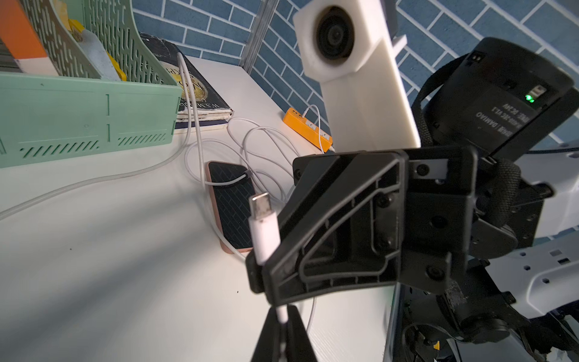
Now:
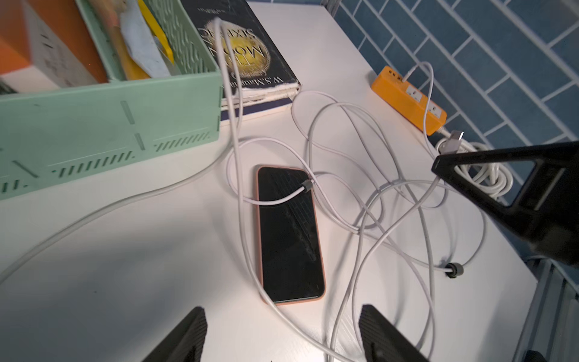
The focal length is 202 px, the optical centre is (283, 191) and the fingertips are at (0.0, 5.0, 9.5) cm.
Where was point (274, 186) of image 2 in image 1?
[223, 174]
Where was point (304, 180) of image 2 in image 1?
[245, 170]
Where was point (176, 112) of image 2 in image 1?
[143, 111]
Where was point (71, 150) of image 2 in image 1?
[48, 130]
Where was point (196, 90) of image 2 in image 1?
[161, 97]
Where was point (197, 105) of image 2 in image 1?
[160, 108]
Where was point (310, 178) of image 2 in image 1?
[249, 169]
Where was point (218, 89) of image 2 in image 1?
[177, 99]
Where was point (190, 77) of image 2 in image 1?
[159, 86]
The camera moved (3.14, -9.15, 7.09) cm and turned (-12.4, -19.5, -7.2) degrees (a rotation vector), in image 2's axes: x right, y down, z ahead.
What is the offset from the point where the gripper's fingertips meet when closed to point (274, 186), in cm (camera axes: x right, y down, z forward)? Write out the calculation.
Same point in image 1: (223, 174)
Lens distortion: small
Corrected for the turn = (223, 174) rotated by (12.4, 19.5, 7.2) degrees = (298, 127)
Parallax in y = 127 - 186 = -59 px
Pixels from centre = 127 - 191 = -64 px
Depth = (focal length × move down - pixels from centre × move ahead) / parallax = (202 × (-9.15) - (-64) × 7.09) / (-59) = (-1848.3 - (-453.76)) / (-59) = -1394.54 / (-59) = 23.6 cm
Right of the camera = (x - centre x) × depth / focal length = (274 - 283) × 23.6 / 202 = -1.1 cm
Down from the camera = (y - centre y) × depth / focal length = (186 - 191) × 23.6 / 202 = -0.6 cm
Offset = (right, down, depth) - fingertips = (-1.1, -0.6, 23.6) - (0.0, 5.0, 9.5) = (-1.1, -5.6, 14.1) cm
Between the fingers? no
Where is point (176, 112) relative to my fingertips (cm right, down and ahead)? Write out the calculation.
Same point in image 1: (143, 111)
Lens distortion: small
Corrected for the turn = (143, 111) rotated by (12.4, 19.5, 7.2) degrees = (231, 59)
Parallax in x = 231 - 176 = 55 px
Pixels from centre = 231 - 283 = -52 px
Depth = (focal length × move right - pixels from centre × move ahead) / parallax = (202 × 3.14 - (-52) × 7.09) / 55 = (634.28 - (-368.68)) / 55 = 1002.96 / 55 = 18.2 cm
Right of the camera ≈ -9.7 cm
Down from the camera ≈ -6.7 cm
Offset = (right, down, depth) - fingertips = (-9.7, -6.7, 18.2) - (0.0, 5.0, 9.5) = (-9.7, -11.7, 8.7) cm
Between the fingers? no
